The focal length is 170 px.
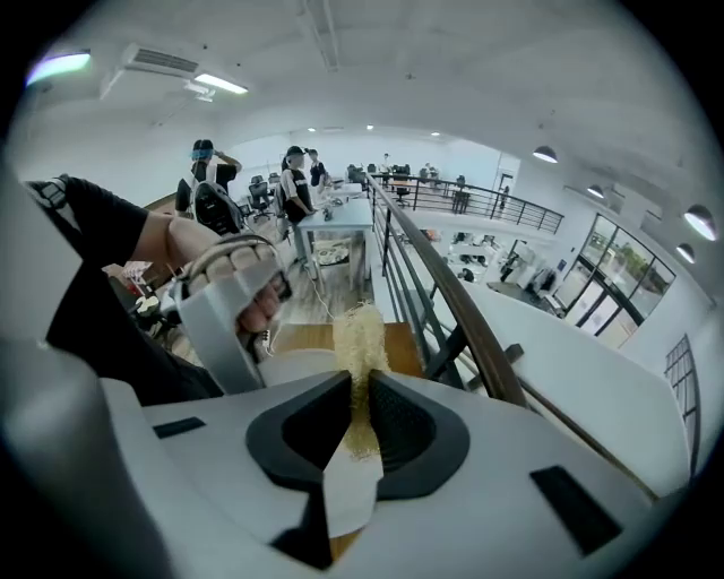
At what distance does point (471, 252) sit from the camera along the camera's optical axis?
4.520 m

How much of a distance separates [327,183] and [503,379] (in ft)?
13.599

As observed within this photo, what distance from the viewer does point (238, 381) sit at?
8.2cm

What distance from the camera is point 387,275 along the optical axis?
1901 millimetres

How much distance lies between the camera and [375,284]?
1.968m

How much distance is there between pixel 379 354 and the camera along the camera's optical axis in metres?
0.108

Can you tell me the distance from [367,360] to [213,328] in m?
0.097

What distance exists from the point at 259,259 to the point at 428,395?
146mm

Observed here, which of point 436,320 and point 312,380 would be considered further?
point 436,320

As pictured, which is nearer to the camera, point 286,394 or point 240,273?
point 286,394

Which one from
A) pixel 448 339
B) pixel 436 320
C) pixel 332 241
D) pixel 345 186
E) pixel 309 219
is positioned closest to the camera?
pixel 448 339

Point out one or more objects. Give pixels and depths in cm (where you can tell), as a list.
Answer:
- plate [283, 364]
- desk [339, 215]: 196.4 cm
- scrubber [362, 339]: 11.0 cm

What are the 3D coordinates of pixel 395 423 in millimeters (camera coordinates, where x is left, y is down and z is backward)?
(-20, 73, -77)

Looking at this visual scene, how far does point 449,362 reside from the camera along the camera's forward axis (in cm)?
55.7

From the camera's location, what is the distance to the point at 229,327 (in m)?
0.087

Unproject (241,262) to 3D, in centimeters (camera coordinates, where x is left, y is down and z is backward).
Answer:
(9.1, -2.0, -11.8)

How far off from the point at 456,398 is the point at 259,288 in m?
0.133

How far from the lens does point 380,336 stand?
11.2cm
